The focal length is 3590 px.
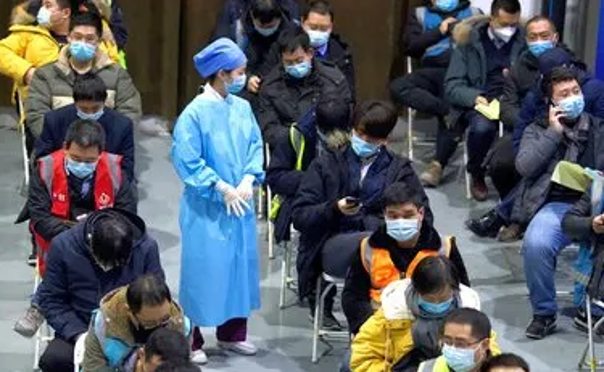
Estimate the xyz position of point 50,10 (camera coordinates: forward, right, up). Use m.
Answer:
(21.01, -1.47, 1.03)

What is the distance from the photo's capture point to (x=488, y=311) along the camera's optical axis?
19.0 m

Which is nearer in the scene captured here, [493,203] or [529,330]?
[529,330]

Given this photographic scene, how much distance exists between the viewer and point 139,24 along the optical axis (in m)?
24.4

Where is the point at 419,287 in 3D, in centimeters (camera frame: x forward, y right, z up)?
(1408, 46, -40)

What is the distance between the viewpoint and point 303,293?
17.7 meters

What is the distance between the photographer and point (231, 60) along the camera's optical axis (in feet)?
55.7

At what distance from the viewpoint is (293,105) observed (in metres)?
19.7

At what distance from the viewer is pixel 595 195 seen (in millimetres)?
17431

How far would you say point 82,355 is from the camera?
13.6 metres

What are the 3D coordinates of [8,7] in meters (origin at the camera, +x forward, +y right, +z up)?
(24.11, -1.97, 1.20)

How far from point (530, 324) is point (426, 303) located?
4.35 meters

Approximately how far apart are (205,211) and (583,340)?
217 centimetres

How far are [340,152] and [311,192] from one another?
24 cm

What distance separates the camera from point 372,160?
56.2 ft

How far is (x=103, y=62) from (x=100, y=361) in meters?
6.63

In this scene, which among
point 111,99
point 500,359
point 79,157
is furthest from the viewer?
point 111,99

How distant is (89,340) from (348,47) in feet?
29.1

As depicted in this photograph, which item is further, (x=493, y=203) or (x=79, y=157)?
(x=493, y=203)

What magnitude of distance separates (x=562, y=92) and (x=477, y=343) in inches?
222

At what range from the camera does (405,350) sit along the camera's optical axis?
1436 cm

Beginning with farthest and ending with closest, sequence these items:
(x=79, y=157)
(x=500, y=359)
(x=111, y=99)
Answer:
(x=111, y=99)
(x=79, y=157)
(x=500, y=359)

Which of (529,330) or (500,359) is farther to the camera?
(529,330)
